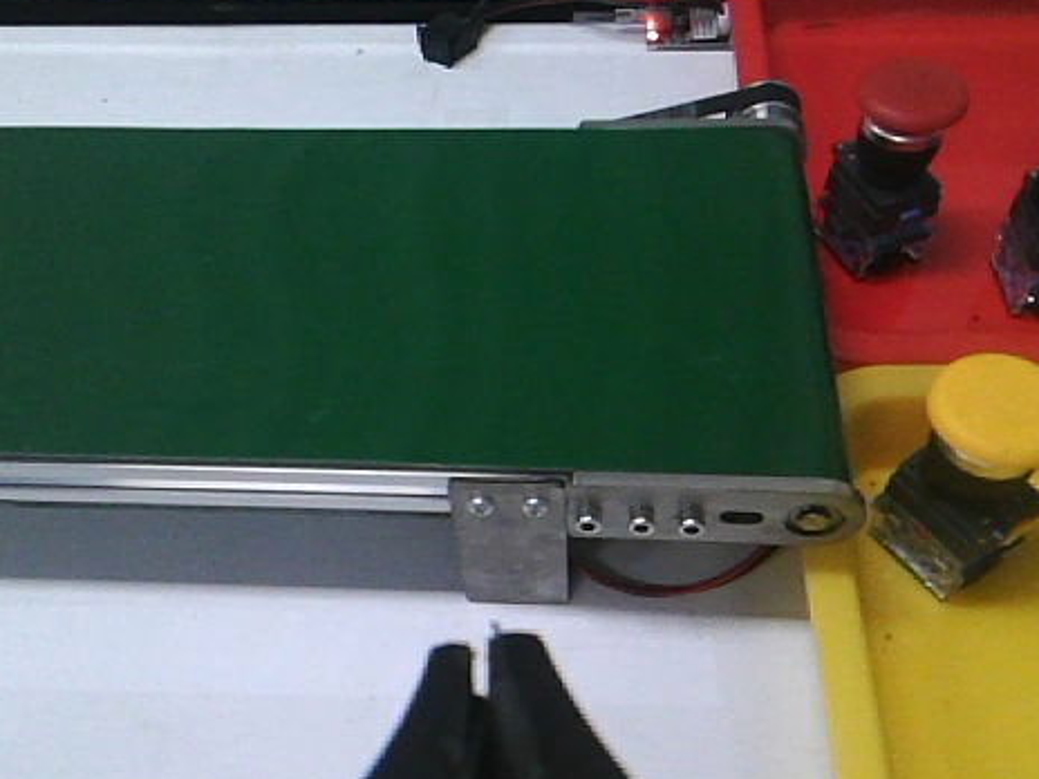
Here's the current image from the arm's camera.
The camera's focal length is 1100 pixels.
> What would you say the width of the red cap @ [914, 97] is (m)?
0.036 meters
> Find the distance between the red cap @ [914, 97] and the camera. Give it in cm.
38.3 centimeters
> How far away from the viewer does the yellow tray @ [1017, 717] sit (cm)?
32.6 centimeters
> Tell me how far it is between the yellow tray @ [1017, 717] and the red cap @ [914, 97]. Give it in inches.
8.1 inches
